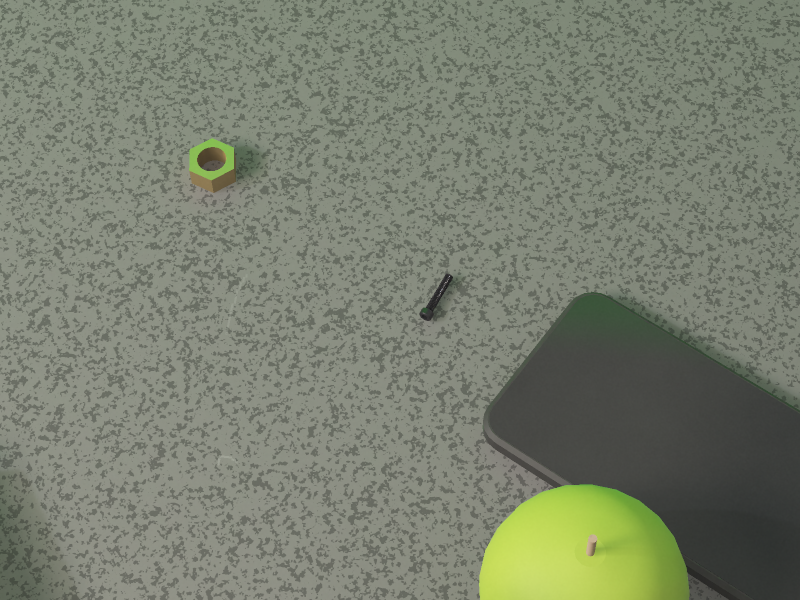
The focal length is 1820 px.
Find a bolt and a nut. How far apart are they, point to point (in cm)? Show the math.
Bolt: at (435, 298), depth ≈ 63.0 cm
Nut: at (212, 154), depth ≈ 66.2 cm
Difference across the image ≈ 9.6 cm
Depth difference = 66.2 - 63.0 = 3.2 cm
Distance = √(difference across the image² + depth difference²) = √(9.6² + 3.2²) = 10.1 cm
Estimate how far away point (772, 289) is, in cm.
63.3
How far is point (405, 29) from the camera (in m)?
0.694
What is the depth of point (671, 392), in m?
0.604
